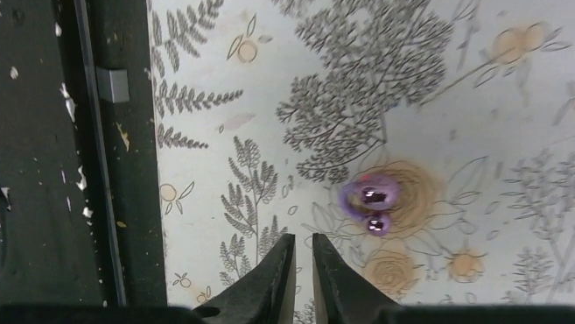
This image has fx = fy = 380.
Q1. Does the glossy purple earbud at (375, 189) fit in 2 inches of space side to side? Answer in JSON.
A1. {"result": true}

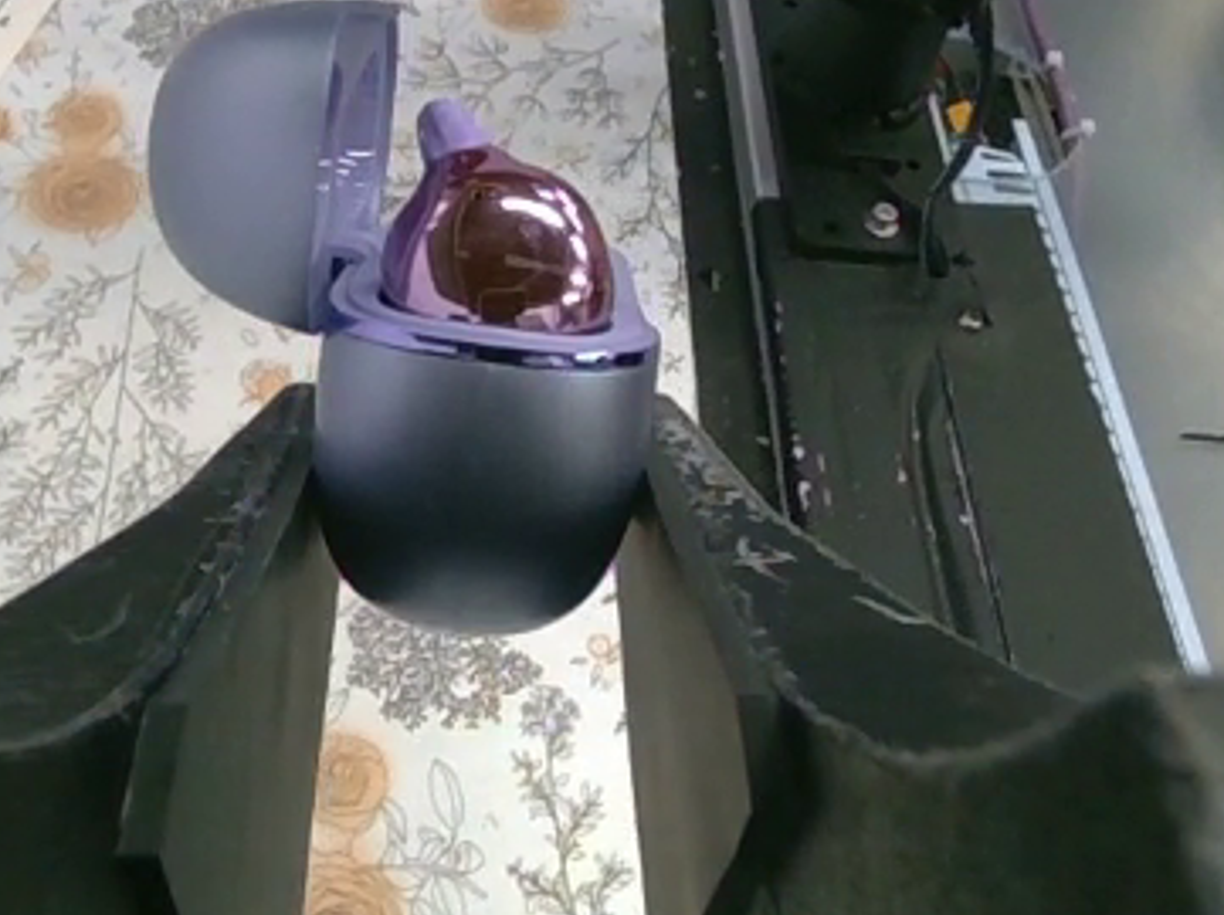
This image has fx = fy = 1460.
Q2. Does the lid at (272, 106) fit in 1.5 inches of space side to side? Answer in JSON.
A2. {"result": true}

